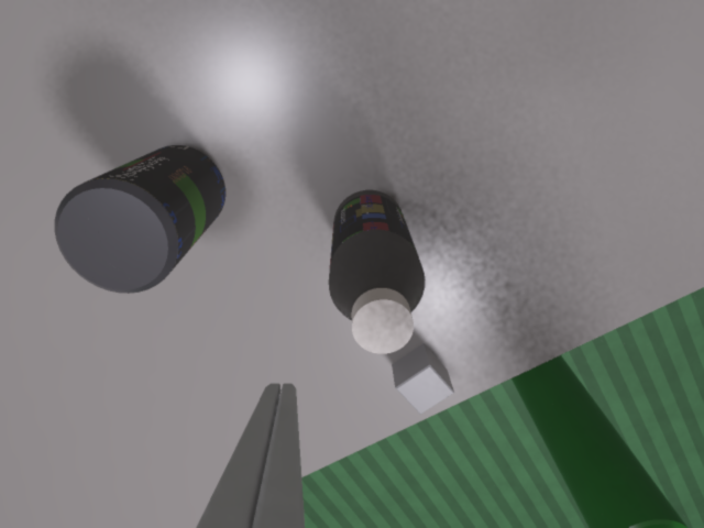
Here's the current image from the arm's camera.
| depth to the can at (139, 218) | 10.1 inches |
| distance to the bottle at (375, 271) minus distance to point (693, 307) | -33.9 inches |
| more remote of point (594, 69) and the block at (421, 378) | the block at (421, 378) |
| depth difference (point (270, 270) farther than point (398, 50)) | 2.5 inches |
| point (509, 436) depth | 49.4 inches |
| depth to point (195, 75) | 13.5 inches |
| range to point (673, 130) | 14.2 inches |
